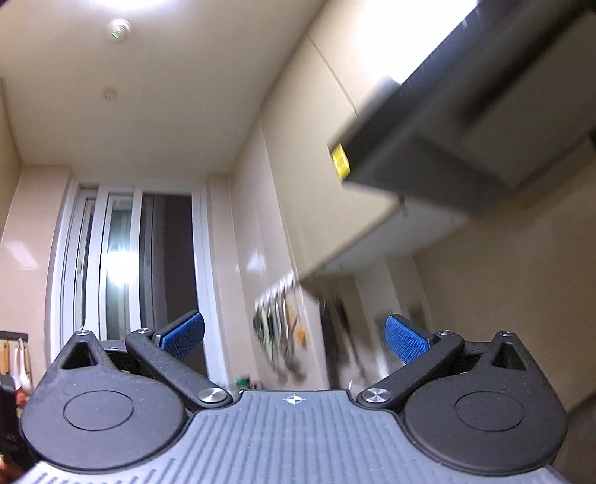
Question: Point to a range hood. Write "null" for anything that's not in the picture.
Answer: (x=466, y=123)

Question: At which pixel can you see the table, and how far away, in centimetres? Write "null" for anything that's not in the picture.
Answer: null

